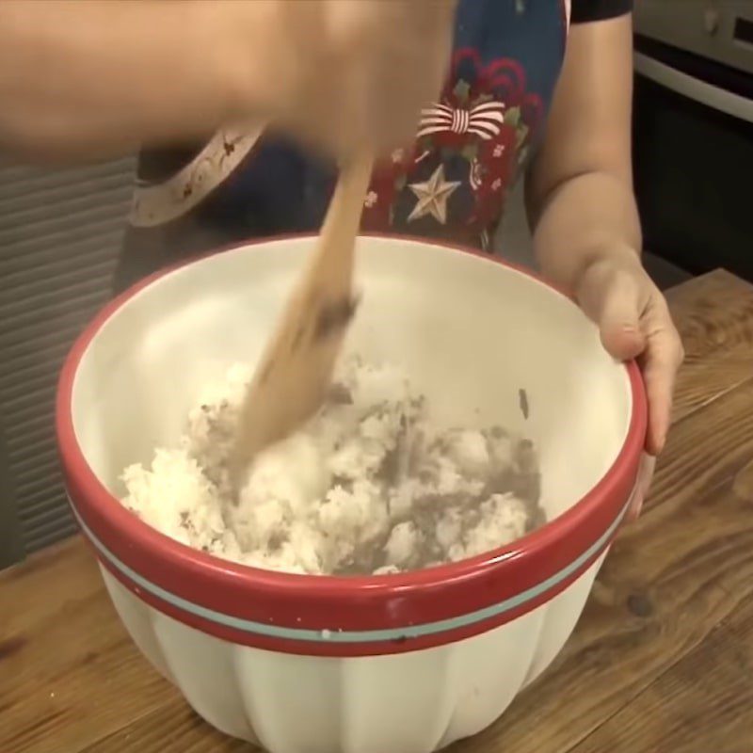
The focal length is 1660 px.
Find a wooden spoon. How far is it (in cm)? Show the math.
Position in the image: (306, 328)
Opposite edges: (235, 487), (371, 159)
Size in the image = √((371 - 235)² + (487 - 159)²) = 355 px
Actual size ≈ 19.0 cm
Depth = focal length · actual size / size in the image = 1660 · 19.0 / 355 = 88.8 cm
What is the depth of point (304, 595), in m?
0.744
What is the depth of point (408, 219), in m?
1.154
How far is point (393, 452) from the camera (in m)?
0.980
